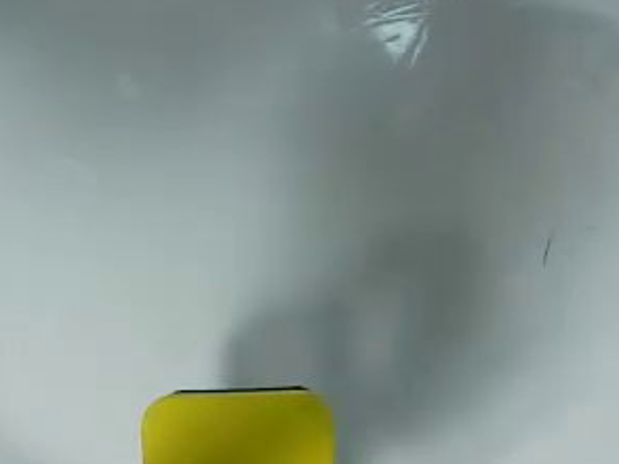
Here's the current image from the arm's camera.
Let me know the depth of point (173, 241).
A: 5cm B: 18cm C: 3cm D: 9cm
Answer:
B
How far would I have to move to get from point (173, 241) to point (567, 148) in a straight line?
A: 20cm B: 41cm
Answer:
A
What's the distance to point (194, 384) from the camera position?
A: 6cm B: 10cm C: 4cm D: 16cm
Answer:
D
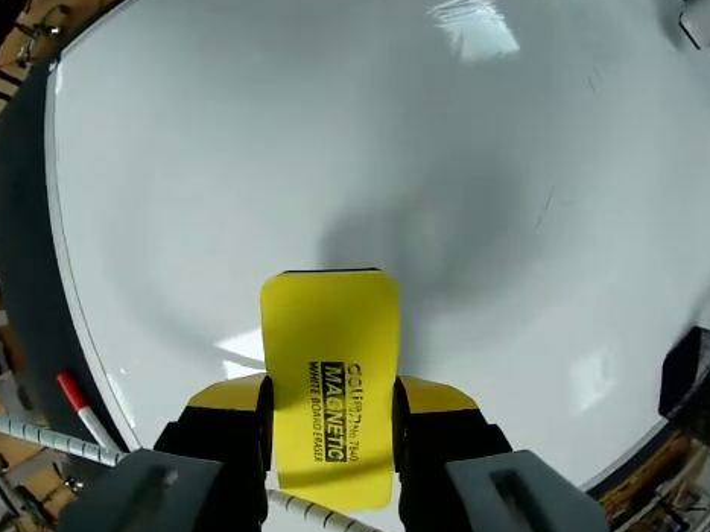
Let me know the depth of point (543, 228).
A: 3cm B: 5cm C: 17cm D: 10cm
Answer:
C
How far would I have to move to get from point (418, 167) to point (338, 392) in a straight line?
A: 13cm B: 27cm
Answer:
A
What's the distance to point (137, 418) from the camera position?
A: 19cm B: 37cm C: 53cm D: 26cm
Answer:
A
